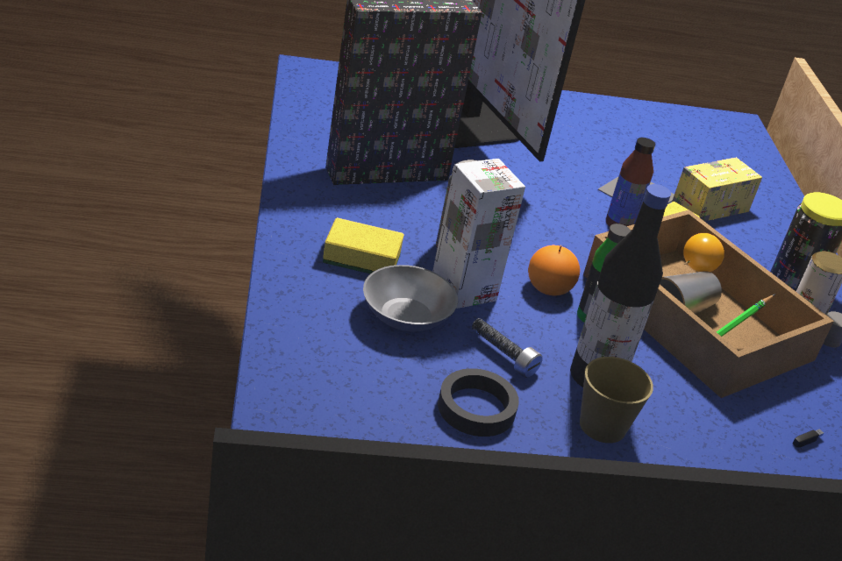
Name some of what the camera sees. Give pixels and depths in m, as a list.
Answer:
- bottle (624, 289): 1.428 m
- box (400, 89): 1.768 m

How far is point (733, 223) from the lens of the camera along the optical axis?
1943mm

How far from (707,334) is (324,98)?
2.833 ft

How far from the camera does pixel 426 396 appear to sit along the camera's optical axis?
1.470m

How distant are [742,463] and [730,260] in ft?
1.288

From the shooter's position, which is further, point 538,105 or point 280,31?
point 280,31

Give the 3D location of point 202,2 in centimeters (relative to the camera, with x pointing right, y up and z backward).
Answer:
(-84.4, 107.4, -439.1)

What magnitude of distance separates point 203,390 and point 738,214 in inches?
52.54

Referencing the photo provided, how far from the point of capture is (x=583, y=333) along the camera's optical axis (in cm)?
151.0

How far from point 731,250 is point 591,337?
0.373m

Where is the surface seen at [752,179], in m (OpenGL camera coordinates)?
(0.563, 0.172, -1.931)

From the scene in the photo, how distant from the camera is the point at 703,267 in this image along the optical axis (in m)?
1.695

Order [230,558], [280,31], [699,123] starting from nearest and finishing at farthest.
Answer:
[230,558], [699,123], [280,31]

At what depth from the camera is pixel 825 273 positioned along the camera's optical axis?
1.624m

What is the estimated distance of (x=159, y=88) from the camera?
3.799m

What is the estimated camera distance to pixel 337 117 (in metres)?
1.792

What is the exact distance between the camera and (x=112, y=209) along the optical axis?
321.1cm

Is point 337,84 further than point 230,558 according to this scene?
Yes
